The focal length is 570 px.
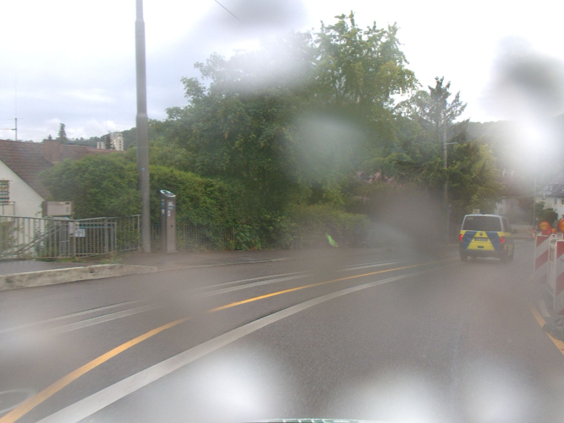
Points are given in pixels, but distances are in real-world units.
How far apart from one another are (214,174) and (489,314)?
14183 mm

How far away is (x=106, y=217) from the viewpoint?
50.2 feet

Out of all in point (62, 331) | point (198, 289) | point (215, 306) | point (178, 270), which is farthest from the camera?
point (178, 270)

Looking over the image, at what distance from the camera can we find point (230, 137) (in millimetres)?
22209

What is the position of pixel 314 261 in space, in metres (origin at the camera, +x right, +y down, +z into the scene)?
(1.06, 1.56, 18.85)

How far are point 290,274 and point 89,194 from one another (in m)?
6.07

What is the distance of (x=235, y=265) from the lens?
51.9 ft

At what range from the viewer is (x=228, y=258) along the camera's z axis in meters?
17.4

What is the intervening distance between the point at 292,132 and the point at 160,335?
15236mm

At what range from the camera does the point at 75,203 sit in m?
15.7

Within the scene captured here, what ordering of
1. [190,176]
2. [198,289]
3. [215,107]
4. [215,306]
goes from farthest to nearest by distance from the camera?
1. [215,107]
2. [190,176]
3. [198,289]
4. [215,306]

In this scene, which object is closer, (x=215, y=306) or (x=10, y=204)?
(x=215, y=306)

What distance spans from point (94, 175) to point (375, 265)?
8.91m

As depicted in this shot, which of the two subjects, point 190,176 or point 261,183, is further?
point 261,183

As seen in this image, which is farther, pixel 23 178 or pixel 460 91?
pixel 460 91

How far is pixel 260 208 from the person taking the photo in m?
22.7

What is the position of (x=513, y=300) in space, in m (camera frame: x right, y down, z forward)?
(4.45, 1.63, 10.95)

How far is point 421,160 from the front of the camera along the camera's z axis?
5092cm

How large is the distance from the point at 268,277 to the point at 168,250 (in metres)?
4.73

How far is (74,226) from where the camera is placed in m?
14.4

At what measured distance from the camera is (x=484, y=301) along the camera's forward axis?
10.8 meters

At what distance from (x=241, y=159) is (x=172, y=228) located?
237 inches

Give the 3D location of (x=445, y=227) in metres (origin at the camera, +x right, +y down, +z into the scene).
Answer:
(14.53, 1.38, 50.46)
